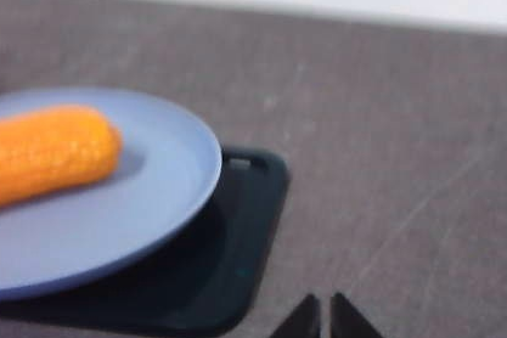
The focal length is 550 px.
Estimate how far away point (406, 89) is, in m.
0.52
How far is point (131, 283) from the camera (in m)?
0.28
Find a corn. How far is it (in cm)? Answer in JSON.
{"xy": [15, 162], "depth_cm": 30.0}
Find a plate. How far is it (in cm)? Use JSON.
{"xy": [155, 192], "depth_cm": 33.3}
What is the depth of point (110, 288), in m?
0.28
